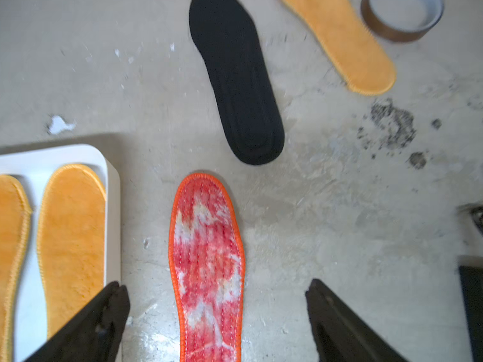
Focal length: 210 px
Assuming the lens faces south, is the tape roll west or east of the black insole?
West.

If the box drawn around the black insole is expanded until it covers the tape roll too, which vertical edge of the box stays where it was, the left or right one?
Left.

